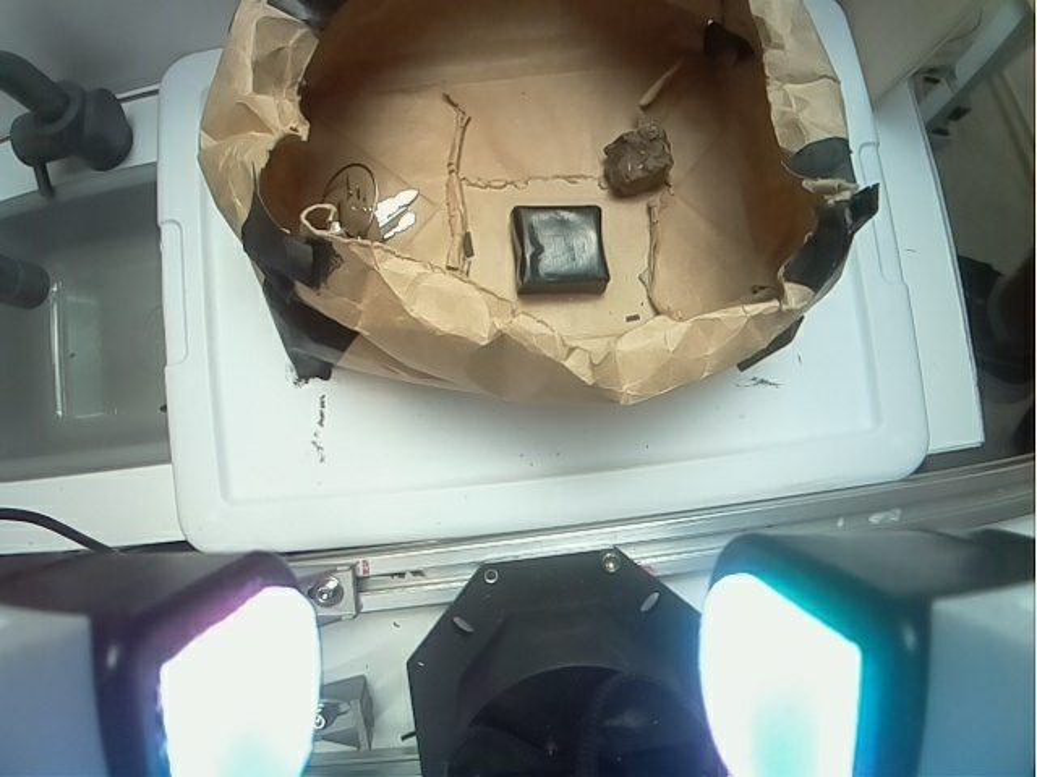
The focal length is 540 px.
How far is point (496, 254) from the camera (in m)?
0.30
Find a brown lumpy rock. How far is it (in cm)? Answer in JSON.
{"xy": [640, 159], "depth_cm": 27.2}
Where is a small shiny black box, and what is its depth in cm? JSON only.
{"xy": [559, 250], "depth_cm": 28.0}
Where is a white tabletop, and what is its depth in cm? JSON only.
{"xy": [535, 445], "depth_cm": 28.8}
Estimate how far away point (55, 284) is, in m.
0.31
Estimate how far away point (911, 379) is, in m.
0.28
